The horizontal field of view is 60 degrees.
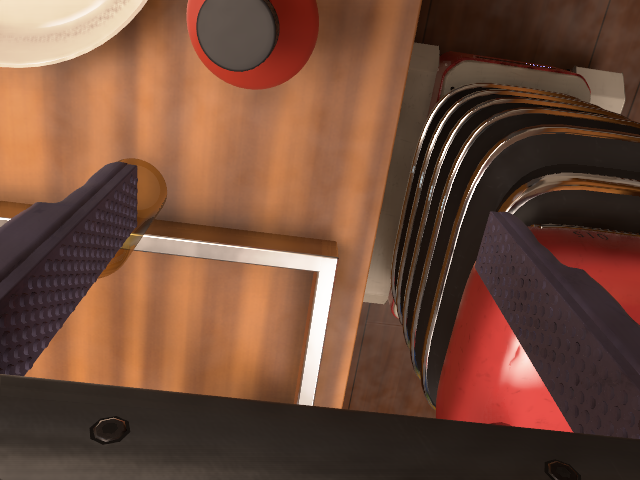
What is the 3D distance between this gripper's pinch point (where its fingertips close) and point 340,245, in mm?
239

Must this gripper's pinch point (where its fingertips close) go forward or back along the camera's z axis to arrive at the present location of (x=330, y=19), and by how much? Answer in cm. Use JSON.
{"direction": "forward", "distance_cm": 17.0}

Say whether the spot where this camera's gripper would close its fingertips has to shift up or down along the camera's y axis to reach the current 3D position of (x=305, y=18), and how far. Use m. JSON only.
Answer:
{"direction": "up", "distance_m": 0.087}

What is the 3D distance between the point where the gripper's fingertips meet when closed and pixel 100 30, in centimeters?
22.0

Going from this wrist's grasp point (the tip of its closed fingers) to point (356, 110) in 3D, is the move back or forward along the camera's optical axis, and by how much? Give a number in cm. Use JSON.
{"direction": "forward", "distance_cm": 19.5}

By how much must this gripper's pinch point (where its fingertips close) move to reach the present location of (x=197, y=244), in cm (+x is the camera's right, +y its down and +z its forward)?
(-8.8, 1.1, 20.2)

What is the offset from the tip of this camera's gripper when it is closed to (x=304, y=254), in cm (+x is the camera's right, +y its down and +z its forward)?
(-0.9, 1.9, 20.8)

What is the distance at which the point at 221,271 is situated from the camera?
0.453m

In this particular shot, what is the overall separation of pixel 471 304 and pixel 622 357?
50.5cm

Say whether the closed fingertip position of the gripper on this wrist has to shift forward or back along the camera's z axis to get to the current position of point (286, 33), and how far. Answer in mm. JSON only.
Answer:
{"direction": "forward", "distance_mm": 23}

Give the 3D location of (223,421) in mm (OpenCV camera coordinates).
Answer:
(-13, 24, 73)

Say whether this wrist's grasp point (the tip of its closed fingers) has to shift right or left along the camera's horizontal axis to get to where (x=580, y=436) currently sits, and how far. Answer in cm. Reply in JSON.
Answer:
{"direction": "right", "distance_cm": 4.0}

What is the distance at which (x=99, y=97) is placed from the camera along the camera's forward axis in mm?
396

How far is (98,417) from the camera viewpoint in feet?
0.233

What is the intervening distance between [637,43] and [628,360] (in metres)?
1.390

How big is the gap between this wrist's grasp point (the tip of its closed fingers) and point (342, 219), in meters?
0.230

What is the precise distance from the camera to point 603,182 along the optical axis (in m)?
0.687

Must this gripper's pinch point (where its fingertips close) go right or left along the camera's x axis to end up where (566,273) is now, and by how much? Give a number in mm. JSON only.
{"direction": "right", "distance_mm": 74}

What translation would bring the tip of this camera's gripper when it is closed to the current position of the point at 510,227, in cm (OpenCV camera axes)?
(6.8, 0.4, -1.5)

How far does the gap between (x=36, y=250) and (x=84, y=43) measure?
0.251 m
